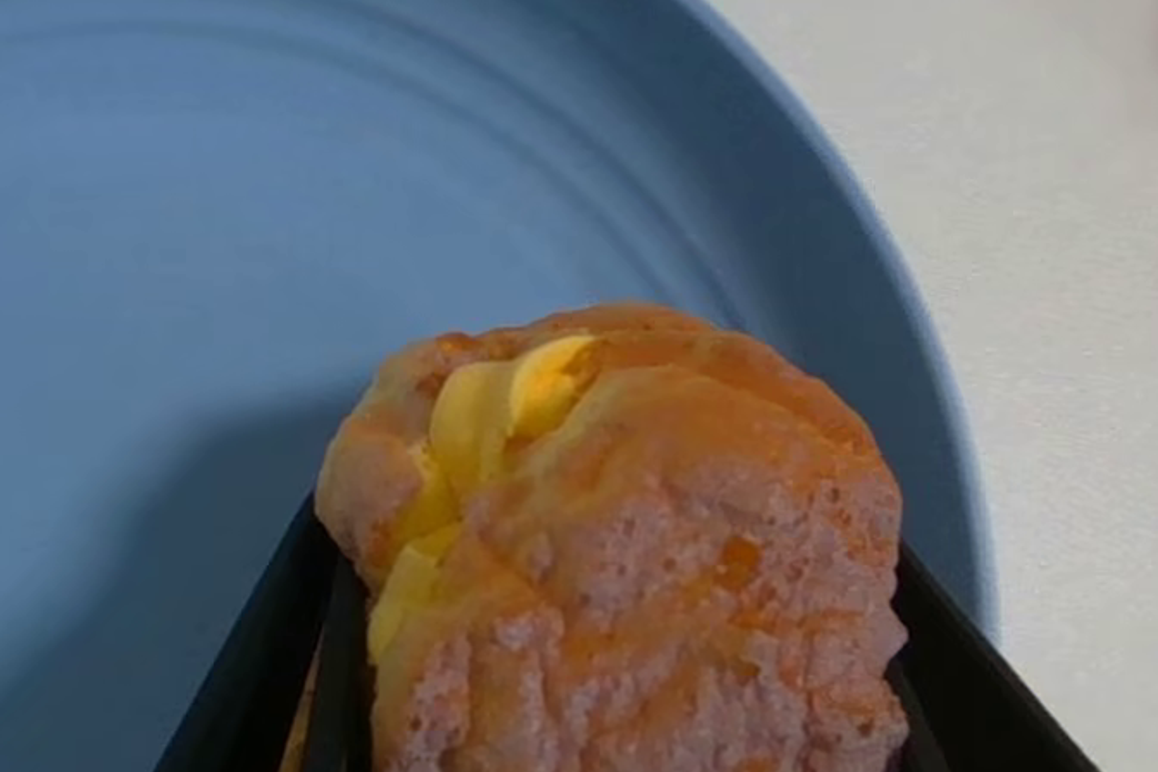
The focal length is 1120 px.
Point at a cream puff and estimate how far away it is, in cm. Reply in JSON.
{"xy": [647, 678], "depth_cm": 9.0}
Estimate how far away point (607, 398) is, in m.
0.105
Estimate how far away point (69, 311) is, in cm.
14.6
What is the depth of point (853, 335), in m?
0.152
